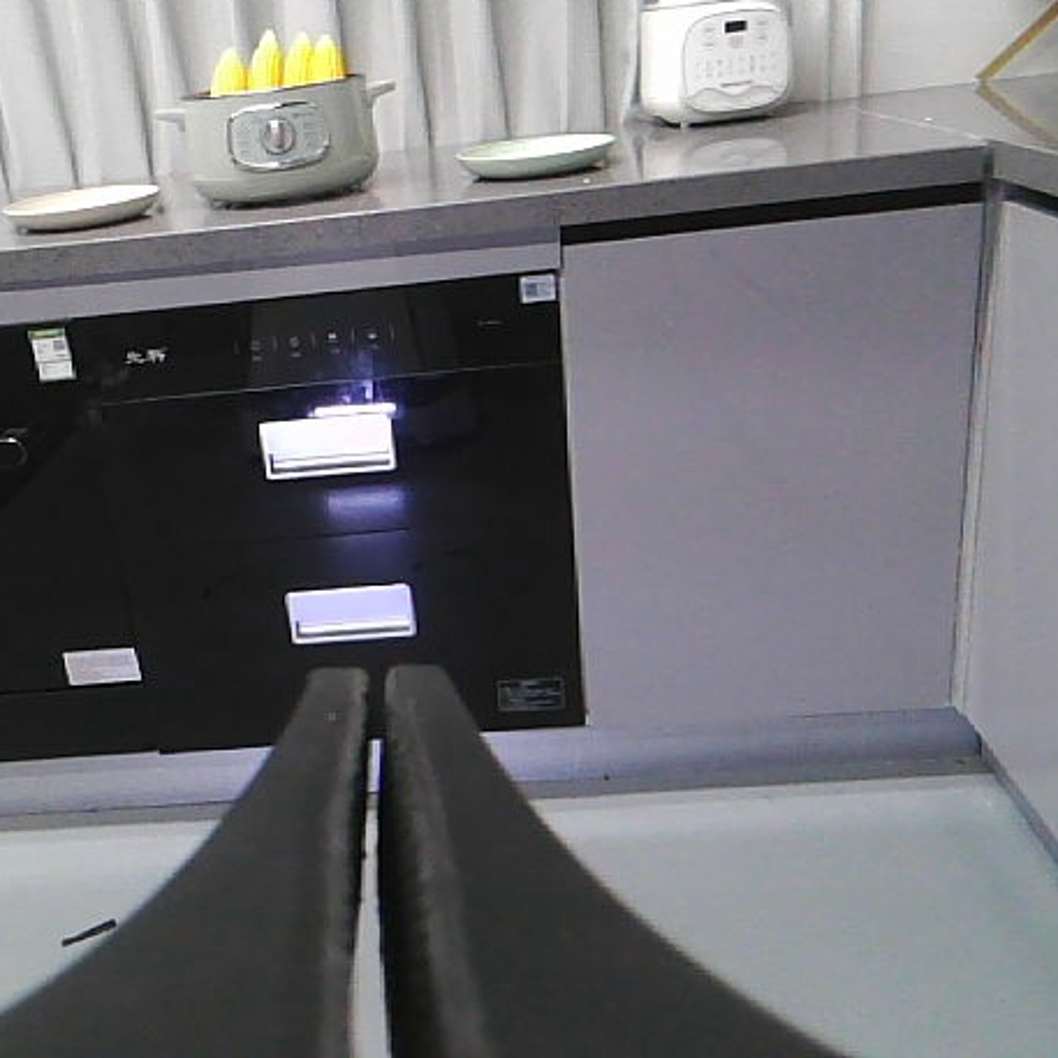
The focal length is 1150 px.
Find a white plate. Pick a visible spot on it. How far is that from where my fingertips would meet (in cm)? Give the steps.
Where the fingertips would meet: at (377, 756), depth ≈ 12.0 cm
White plate: at (531, 156), depth ≈ 134.8 cm
Ahead = object depth − fingertip depth = 134.8 − 12.0 = 122.8 cm
Right of the fingertips ≈ 18.1 cm
Down from the fingertips ≈ -39.8 cm
Distance = √(ahead² + right² + down²) = √(122.8² + 18.1² + (-39.8)²) = 130.4 cm
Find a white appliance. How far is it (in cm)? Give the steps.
Position in the image: (716, 3)
Edge pixels: (642, 35), (790, 35)
Size in pixels = 790 − 642 = 148 px
Actual size ≈ 20.4 cm
Depth = focal length × actual size ÷ size in pixels = 1150 × 20.4 ÷ 148 = 158.5 cm
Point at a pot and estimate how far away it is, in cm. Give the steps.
Position in the image: (295, 142)
Edge pixels: (274, 89), (287, 197)
Size in pixels = √((287 − 274)² + (197 − 89)²) = 109 px
Actual size ≈ 12.3 cm
Depth = focal length × actual size ÷ size in pixels = 1150 × 12.3 ÷ 109 = 129.8 cm
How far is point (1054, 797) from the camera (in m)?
1.229
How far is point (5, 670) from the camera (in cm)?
155.2
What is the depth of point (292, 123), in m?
1.351
